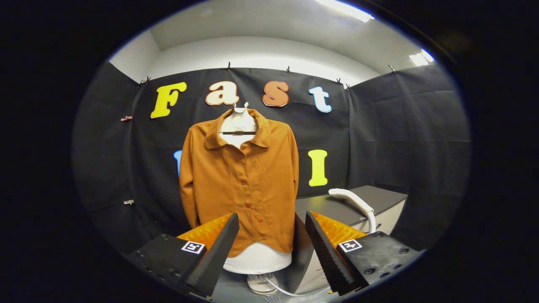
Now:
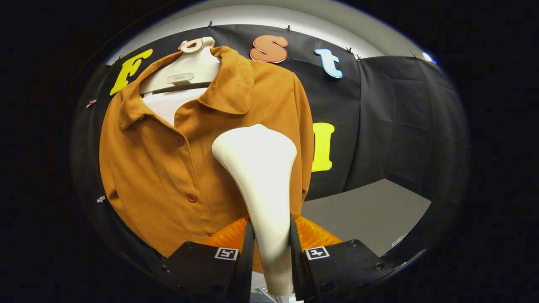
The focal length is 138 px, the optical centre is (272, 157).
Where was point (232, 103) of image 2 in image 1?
[263, 143]
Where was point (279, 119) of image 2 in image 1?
[281, 150]
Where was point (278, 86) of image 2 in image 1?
[280, 134]
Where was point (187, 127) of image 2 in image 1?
[245, 151]
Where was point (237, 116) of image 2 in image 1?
[265, 148]
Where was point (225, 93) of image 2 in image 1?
[260, 138]
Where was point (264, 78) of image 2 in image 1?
[274, 130]
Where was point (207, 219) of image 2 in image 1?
[249, 193]
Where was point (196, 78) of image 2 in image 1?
[246, 129]
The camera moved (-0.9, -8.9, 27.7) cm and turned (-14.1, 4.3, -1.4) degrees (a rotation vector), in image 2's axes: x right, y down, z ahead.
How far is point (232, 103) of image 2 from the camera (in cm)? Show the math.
Match in image 1: (263, 143)
Lens distortion: too large to triangulate
Estimated depth ≈ 16.3 cm
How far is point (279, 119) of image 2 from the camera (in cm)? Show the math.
Match in image 1: (281, 150)
Lens distortion: too large to triangulate
Estimated depth ≈ 19.9 cm
